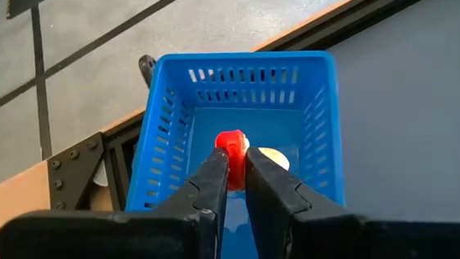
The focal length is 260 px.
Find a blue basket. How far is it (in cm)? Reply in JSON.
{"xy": [263, 93], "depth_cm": 19.5}
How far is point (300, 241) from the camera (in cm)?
5.3
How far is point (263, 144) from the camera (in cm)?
20.3
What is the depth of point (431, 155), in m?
0.17
